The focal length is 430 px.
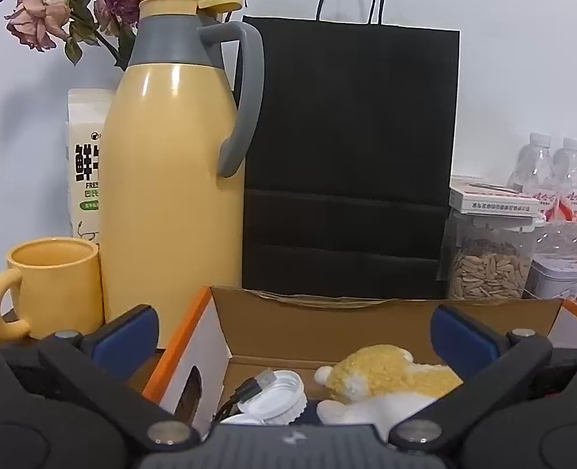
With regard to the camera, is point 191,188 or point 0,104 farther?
point 0,104

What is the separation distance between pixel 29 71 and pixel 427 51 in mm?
610

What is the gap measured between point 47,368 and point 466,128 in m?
0.590

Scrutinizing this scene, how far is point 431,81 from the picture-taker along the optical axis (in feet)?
1.414

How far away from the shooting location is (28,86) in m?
0.584

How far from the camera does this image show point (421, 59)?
16.83 inches

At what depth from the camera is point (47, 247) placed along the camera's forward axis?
1.311 feet

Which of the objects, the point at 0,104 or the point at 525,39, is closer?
the point at 525,39

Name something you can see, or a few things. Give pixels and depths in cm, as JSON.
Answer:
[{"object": "white cap", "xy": [275, 393], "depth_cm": 23.9}, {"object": "yellow thermos jug", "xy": [172, 187], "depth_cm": 33.7}, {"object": "yellow mug", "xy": [52, 284], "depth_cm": 33.9}, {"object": "yellow-and-white plush toy", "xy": [390, 370], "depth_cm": 24.6}, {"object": "open cardboard box", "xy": [355, 318], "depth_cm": 34.5}, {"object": "black paper bag", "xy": [350, 164], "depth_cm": 47.0}]

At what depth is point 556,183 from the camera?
1.726 feet

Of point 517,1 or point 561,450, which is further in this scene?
point 517,1

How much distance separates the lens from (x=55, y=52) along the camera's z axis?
1.862ft

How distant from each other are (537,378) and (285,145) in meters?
0.420

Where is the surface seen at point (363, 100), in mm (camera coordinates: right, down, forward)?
(84, -148, 453)

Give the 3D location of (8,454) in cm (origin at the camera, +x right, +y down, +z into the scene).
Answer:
(-4.2, 3.4, 4.8)

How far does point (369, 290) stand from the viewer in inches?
19.42

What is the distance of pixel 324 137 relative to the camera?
1.535 ft

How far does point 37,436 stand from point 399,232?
45.5 cm
